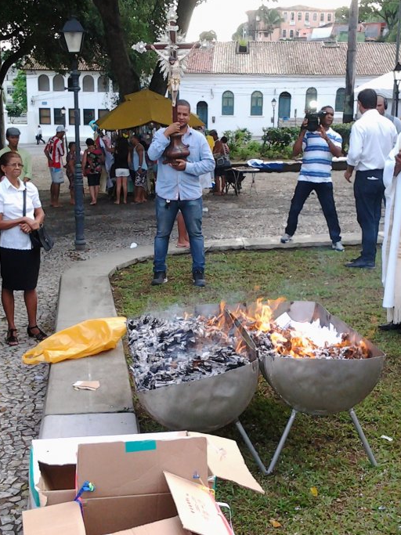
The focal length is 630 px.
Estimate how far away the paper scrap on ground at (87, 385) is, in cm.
461.5
